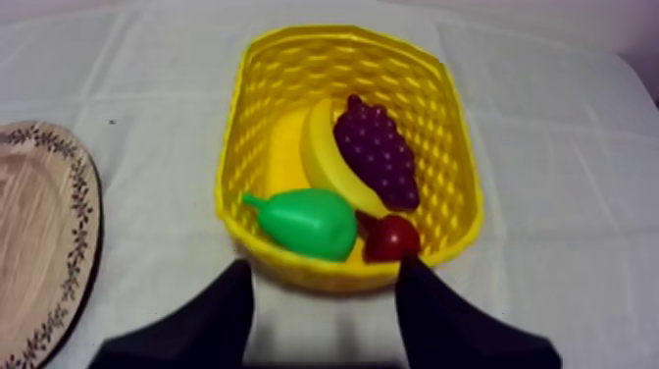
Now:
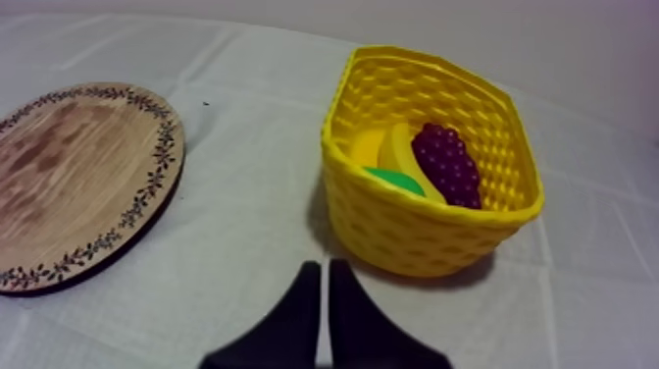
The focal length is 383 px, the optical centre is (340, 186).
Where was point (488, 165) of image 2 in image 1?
[424, 143]
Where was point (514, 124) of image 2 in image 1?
[449, 97]
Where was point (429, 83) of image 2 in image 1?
[345, 55]
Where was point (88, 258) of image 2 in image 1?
[48, 341]
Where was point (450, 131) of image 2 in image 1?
[377, 109]
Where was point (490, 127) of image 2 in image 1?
[424, 95]
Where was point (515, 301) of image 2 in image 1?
[463, 292]
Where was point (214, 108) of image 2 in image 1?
[121, 126]
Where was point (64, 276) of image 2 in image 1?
[34, 363]
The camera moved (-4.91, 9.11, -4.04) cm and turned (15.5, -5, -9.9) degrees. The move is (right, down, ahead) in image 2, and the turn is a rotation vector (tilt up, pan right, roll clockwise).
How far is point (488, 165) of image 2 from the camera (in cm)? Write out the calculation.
In image 1: (424, 143)
Lens distortion: too large to triangulate
Depth by eye ~ 37.5 cm
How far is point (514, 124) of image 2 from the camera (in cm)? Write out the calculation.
In image 1: (449, 97)
Lens distortion: too large to triangulate
Depth by eye ~ 35.4 cm
